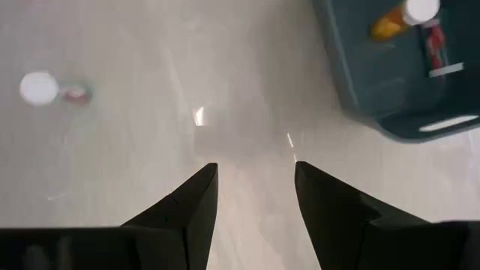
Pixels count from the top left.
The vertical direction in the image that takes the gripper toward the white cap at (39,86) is up.
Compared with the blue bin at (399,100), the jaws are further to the left in the image.
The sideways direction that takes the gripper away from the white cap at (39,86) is right.
